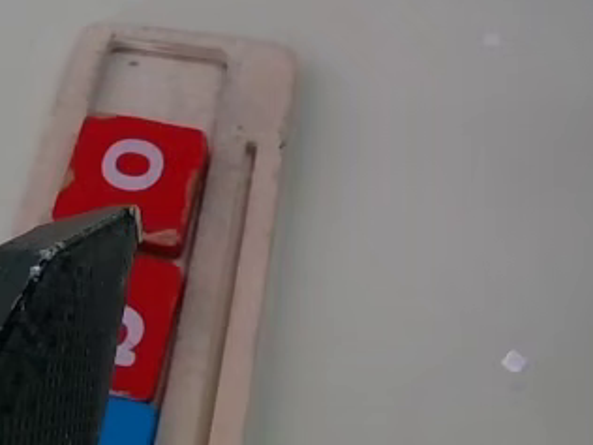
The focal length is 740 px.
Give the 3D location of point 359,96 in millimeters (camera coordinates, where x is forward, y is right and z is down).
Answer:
(194, 17, -33)

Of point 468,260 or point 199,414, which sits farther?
point 468,260

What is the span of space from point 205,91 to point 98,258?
109 mm

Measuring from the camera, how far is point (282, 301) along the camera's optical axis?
0.171m

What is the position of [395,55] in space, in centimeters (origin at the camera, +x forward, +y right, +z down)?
(20.0, 2.7, -4.6)

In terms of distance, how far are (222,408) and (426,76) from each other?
0.335 ft

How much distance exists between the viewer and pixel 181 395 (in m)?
0.158

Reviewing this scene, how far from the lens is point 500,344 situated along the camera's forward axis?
170 millimetres

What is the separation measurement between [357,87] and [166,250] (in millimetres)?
67

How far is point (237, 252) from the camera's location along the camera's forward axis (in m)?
0.174

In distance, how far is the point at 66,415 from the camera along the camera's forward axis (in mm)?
78

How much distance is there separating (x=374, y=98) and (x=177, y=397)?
3.56 inches

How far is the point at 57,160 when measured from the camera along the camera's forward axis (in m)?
0.179

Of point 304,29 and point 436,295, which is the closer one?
point 436,295

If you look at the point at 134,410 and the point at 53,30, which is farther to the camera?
the point at 53,30

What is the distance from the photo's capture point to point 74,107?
0.184m

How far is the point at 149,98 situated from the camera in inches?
7.40

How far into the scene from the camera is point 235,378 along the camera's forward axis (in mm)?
161

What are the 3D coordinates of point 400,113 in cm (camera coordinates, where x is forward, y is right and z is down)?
(19.3, 2.7, -2.9)

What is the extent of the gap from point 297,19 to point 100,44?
0.053 metres
